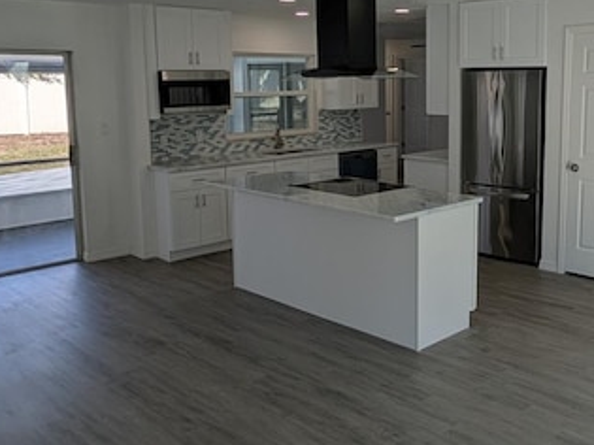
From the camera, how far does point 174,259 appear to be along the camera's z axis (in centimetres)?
646

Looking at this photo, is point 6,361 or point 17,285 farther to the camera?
point 17,285

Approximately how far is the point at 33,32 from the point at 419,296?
4.15 metres

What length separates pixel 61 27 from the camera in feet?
19.9

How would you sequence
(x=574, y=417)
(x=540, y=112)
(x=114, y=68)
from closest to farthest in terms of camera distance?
1. (x=574, y=417)
2. (x=540, y=112)
3. (x=114, y=68)

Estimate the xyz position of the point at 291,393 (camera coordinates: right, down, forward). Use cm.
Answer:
(-2, 91, 364)

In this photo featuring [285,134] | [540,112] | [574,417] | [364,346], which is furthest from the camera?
[285,134]

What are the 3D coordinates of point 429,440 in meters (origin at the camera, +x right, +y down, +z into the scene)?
(0.62, 1.01, 3.10)

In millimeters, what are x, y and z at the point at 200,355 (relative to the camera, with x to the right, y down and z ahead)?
(-576, 809, 4202)

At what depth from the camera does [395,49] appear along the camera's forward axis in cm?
928

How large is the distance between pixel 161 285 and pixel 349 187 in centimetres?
190

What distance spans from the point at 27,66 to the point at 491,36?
411 centimetres

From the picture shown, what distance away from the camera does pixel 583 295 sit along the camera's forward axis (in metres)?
4.95

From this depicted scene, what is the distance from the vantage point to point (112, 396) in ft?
12.2

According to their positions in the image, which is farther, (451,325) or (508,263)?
(508,263)

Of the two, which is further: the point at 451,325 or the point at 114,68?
the point at 114,68

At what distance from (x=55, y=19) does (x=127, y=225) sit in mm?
2007

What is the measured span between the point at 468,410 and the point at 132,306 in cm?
281

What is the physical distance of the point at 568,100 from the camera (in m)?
5.18

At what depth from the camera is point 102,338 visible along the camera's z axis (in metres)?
4.55

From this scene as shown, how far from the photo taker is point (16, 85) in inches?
238

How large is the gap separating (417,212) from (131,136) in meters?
3.60

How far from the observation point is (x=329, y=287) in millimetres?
4635
